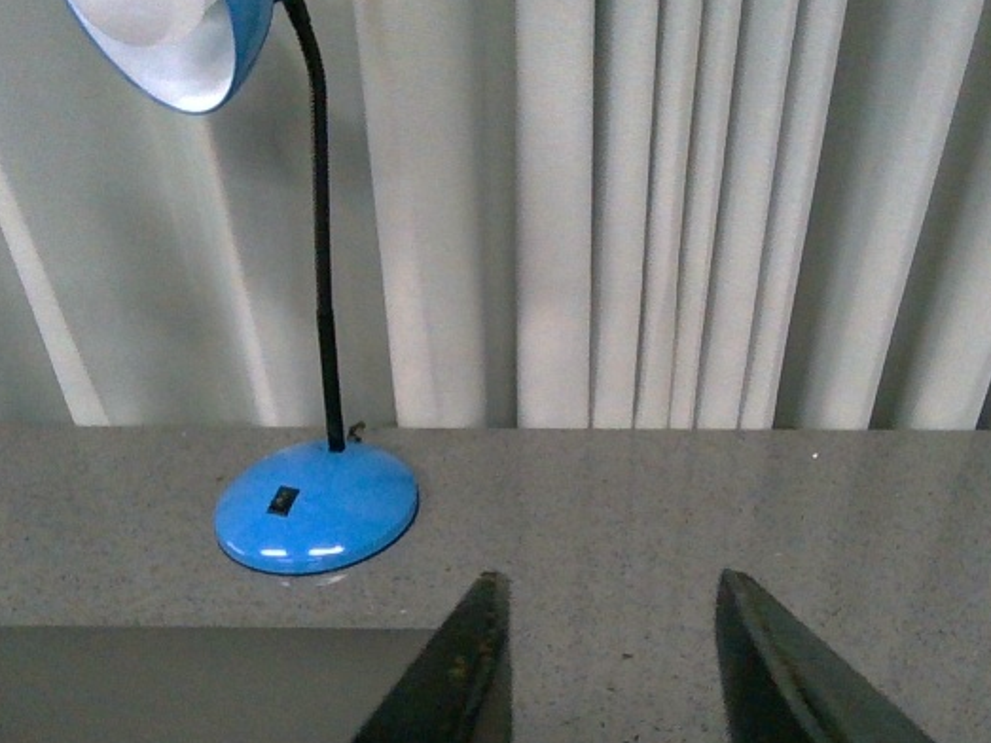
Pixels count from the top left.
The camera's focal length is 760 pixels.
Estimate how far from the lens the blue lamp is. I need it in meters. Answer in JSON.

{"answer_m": 0.339}

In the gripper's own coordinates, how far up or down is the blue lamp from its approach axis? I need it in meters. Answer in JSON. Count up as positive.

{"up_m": 0.056}

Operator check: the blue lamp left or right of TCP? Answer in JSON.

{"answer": "left"}

